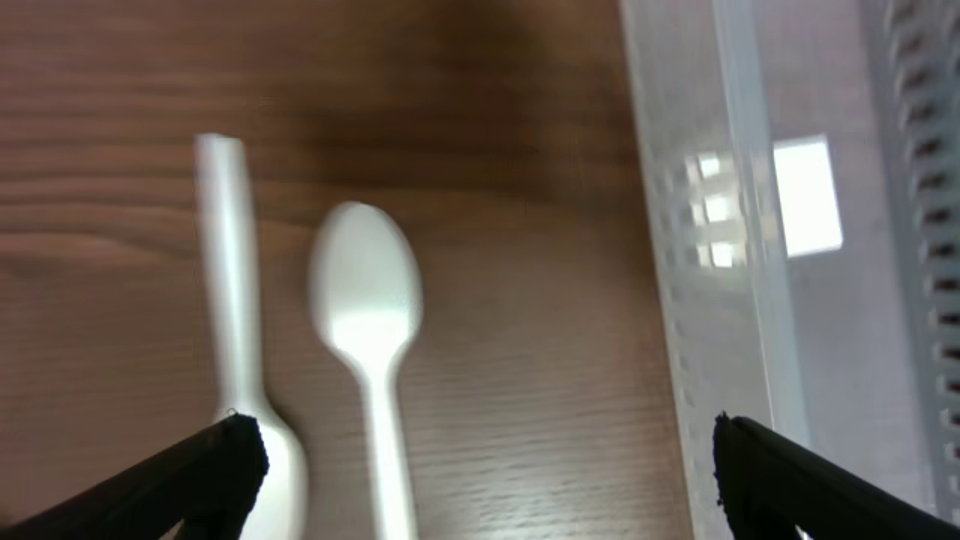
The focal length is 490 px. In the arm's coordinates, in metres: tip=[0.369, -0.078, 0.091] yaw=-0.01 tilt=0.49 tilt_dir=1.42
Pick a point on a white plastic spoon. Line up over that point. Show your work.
White plastic spoon: pixel (365, 276)
Going straight down, the gripper lands at: (462, 363)
Error right in the picture ≈ -0.037 m
Error up in the picture ≈ 0.035 m
Picture right, in the arm's axes = (cos(yaw), sin(yaw)) = (cos(-0.01), sin(-0.01)) = (1.000, -0.010)
Picture up, in the arm's axes = (-sin(yaw), cos(yaw)) = (0.010, 1.000)
Move = error right · picture right + error up · picture up = -0.037 · (1.000, -0.010) + 0.035 · (0.010, 1.000) = (-0.037, 0.035) m
New position = tip + move = (0.369, -0.078) + (-0.037, 0.035) = (0.332, -0.043) m
Length of the move = √((-0.037)² + 0.035²) = 0.051 m
Lined up to begin with (within 0.02 m)? 0.051 ≥ 0.02, so no
